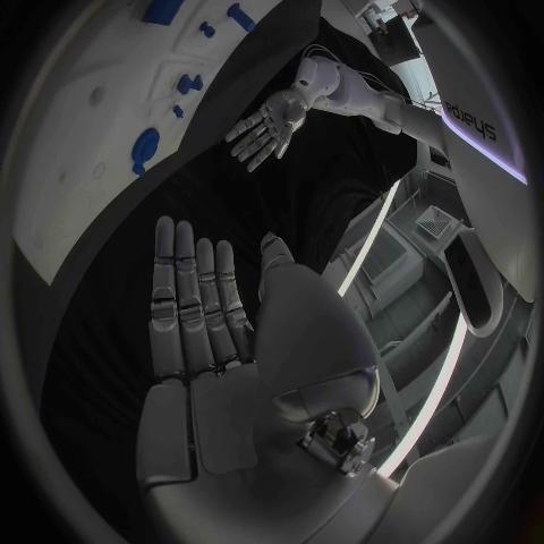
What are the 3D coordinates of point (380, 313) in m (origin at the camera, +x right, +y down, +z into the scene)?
(1.723, 0.519, 1.949)

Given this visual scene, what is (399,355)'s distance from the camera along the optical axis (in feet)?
4.96

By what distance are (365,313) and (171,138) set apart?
8.396 feet

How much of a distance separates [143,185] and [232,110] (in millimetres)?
381

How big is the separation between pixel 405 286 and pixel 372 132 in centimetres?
185.2

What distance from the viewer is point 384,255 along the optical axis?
2039mm

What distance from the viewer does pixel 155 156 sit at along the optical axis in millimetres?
251

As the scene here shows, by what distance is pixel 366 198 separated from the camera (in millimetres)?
1220

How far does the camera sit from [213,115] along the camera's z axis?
13.76 inches

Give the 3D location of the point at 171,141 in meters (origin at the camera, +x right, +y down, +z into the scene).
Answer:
(-0.224, -0.243, 0.266)

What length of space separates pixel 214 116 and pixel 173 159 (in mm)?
163

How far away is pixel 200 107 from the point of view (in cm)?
25.5

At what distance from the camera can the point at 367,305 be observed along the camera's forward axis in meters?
2.02

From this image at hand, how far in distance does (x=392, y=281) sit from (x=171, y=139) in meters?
2.61

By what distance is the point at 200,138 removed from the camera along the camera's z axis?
0.41 m

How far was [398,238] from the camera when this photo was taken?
6.417ft

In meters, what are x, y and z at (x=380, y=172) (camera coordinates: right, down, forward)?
(1.040, -0.730, 1.082)

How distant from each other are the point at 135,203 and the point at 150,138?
211 millimetres
